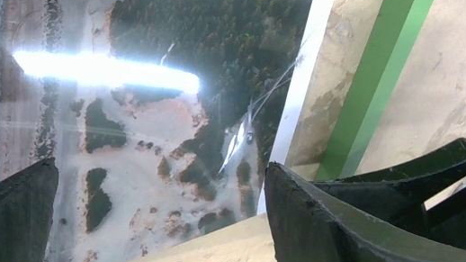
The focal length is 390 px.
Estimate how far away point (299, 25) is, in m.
0.215
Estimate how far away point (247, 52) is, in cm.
20.8
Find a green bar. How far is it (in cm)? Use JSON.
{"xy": [344, 150], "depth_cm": 29.6}
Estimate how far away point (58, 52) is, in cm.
16.0
